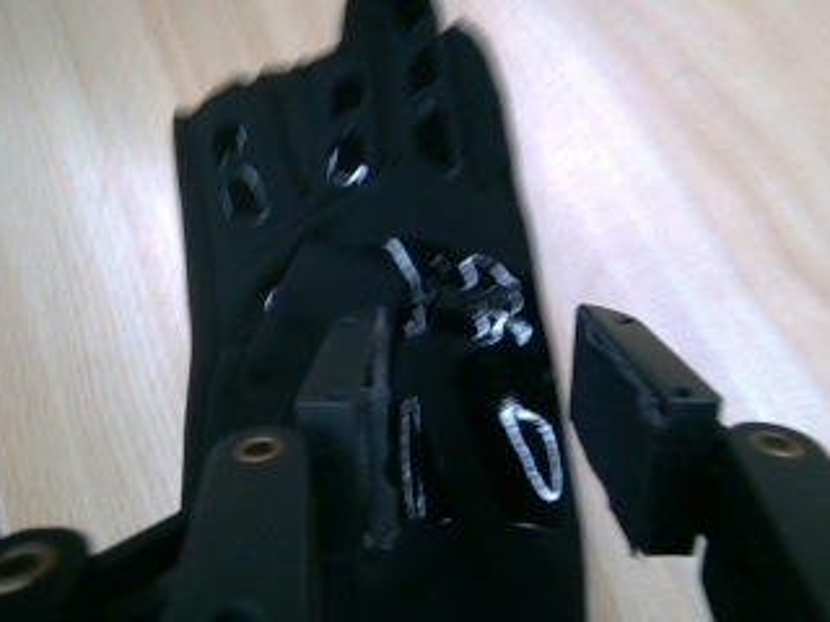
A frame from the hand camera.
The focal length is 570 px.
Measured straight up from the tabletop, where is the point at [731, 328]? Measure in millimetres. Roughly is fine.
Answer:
Measured up from the tabletop, the point at [731, 328] is at 0 mm.
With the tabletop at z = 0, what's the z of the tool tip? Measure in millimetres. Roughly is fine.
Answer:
The fingertips are 45 mm off the tabletop.
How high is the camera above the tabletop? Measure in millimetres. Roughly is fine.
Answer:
The camera is 156 mm above the tabletop.
